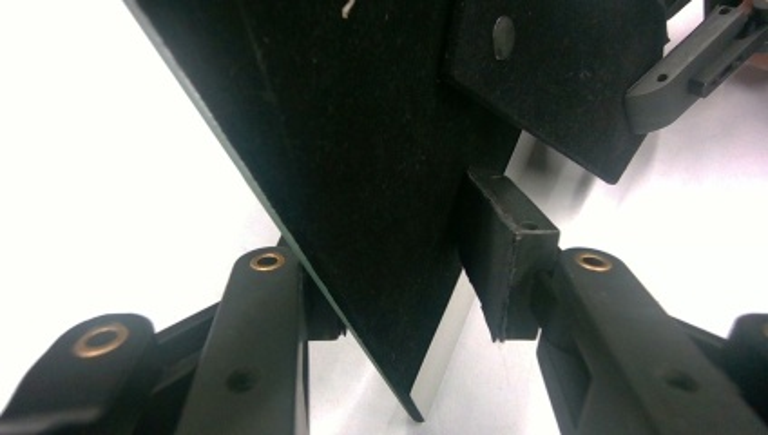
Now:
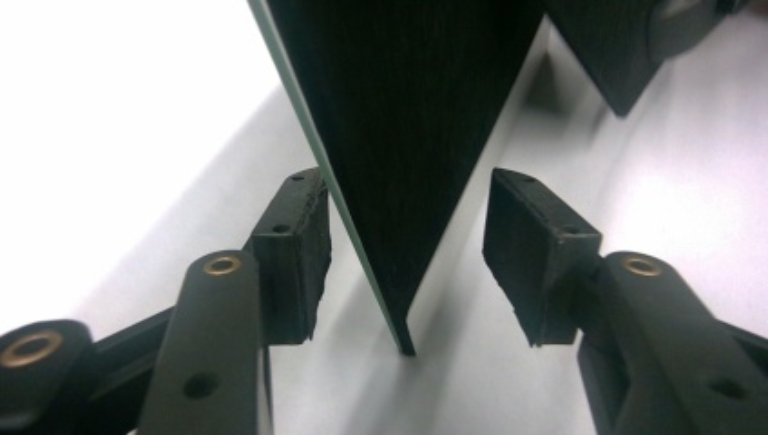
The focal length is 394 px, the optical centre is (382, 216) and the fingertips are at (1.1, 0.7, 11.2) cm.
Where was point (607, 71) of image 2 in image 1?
[583, 144]
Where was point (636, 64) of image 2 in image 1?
[620, 136]
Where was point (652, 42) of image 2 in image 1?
[632, 118]
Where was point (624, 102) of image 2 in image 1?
[609, 169]
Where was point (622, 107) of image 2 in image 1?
[607, 174]
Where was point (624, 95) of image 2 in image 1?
[609, 163]
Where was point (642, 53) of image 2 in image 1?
[623, 127]
